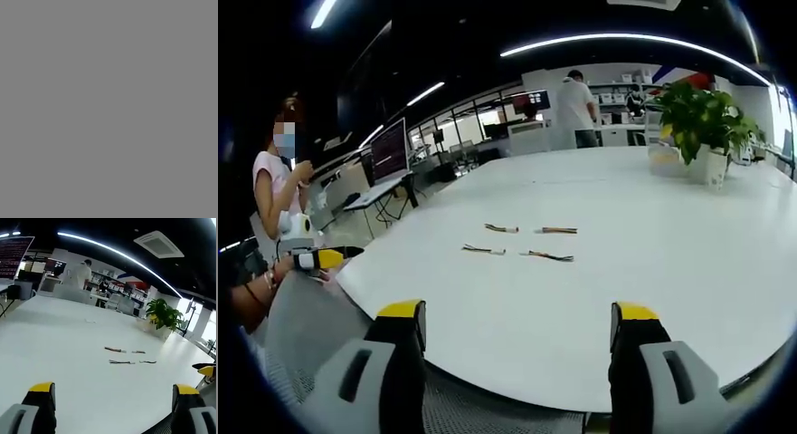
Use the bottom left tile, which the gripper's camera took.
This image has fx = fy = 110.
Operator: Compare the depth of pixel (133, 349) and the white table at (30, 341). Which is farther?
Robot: Pixel (133, 349)
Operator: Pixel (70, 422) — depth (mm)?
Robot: Around 114 millimetres
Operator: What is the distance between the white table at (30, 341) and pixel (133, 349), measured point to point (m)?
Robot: Around 0.413 metres
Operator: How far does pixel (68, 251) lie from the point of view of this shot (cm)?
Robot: Around 444.8 centimetres
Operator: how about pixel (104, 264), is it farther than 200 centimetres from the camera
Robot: Yep
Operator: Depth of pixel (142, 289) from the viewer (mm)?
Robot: Around 6163 millimetres
